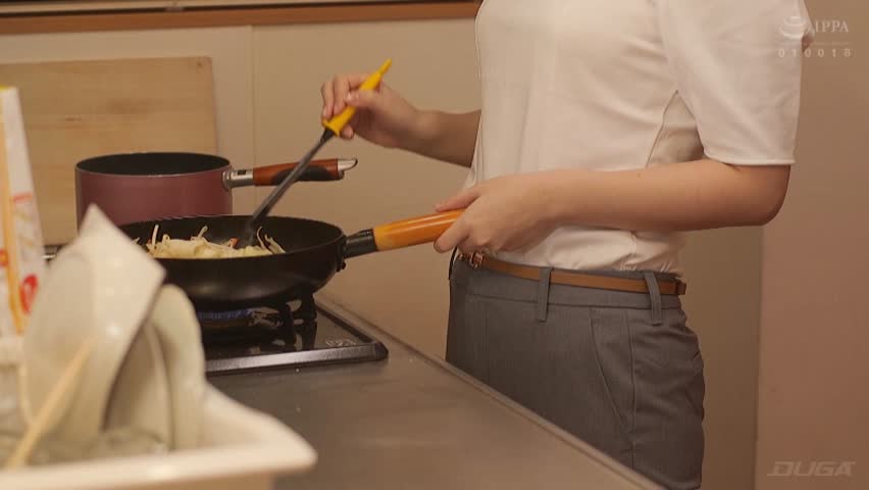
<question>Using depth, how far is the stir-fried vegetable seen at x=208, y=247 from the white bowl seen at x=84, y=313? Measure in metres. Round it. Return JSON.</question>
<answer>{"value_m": 0.8}</answer>
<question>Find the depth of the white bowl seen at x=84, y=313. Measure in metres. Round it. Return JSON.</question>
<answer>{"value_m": 1.2}</answer>
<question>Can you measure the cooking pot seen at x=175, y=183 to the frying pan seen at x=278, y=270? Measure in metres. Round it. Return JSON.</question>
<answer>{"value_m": 0.4}</answer>
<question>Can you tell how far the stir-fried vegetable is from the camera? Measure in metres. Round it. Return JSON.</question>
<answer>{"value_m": 2.0}</answer>
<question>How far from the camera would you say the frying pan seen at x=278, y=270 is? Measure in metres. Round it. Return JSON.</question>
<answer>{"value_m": 1.9}</answer>
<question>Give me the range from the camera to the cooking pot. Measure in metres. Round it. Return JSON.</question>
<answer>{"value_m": 2.2}</answer>
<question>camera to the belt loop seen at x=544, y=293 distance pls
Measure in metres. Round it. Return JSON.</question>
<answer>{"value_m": 2.1}</answer>
